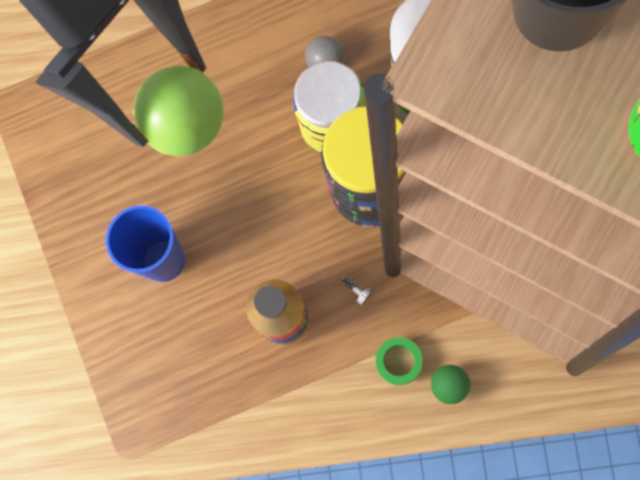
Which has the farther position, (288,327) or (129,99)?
(129,99)

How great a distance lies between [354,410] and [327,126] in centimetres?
29.1

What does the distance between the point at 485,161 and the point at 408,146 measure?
0.053 metres

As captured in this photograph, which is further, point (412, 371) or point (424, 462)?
point (424, 462)

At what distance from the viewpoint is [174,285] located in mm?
1149

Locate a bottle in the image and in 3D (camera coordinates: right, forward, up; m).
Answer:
(278, 312), at (-0.039, 1.015, -0.068)

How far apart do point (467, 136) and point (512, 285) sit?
0.395m

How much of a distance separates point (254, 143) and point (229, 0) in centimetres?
17.2

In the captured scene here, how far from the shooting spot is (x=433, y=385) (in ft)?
3.533

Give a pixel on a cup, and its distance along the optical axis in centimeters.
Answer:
(145, 244), 114.2 centimeters

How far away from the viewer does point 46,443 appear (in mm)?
1125

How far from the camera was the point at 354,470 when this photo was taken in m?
1.971

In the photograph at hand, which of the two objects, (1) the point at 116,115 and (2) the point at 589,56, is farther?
(1) the point at 116,115

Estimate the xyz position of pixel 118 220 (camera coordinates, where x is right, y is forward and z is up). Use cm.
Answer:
(-19.8, 106.0, 1.9)

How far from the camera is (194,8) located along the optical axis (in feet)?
3.991

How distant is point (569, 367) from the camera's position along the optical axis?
1.075 meters

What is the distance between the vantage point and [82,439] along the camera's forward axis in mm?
1123

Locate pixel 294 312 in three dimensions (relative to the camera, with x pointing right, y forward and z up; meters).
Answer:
(-0.025, 1.041, -0.070)

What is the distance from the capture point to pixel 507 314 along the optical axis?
43.44 inches
